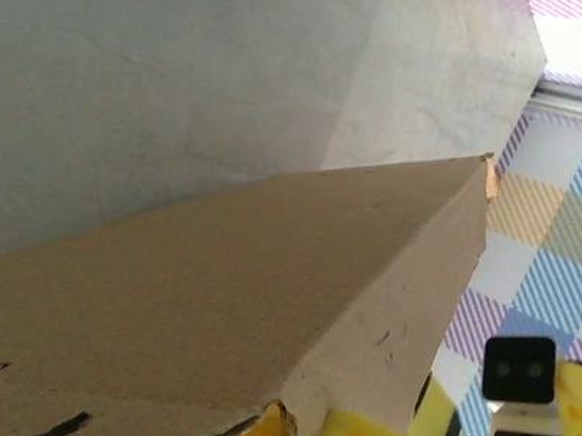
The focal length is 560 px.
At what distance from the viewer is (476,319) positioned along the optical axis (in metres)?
0.755

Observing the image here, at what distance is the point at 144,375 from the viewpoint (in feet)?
0.294

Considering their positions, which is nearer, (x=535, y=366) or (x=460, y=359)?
(x=535, y=366)

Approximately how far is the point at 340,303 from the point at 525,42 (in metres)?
0.653

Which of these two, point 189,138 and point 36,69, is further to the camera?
point 189,138

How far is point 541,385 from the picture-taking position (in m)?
0.303

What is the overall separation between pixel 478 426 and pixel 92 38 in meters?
0.649

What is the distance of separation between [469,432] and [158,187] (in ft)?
1.838

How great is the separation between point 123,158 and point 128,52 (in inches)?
2.35

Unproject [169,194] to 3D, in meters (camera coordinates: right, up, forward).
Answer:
(-0.077, 0.015, 0.361)

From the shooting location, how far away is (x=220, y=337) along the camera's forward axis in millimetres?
103

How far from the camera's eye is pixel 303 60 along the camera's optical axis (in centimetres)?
40.7

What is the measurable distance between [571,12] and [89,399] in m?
0.680

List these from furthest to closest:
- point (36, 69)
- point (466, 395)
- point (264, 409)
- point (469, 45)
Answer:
point (466, 395) > point (469, 45) > point (36, 69) > point (264, 409)

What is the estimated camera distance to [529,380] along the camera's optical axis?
1.010 feet

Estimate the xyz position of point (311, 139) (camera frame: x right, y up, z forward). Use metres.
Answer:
(0.016, 0.061, 0.444)

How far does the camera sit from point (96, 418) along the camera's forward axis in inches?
3.02

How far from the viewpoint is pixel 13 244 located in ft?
0.977

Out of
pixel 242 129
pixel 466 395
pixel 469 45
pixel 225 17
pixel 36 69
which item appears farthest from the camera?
pixel 466 395

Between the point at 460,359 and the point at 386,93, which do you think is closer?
the point at 386,93

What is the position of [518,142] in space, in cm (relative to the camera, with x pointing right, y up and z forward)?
(32.8, 10.8, 80.5)

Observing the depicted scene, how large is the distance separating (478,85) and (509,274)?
0.276 metres

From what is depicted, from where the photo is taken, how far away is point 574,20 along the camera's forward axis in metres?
0.626
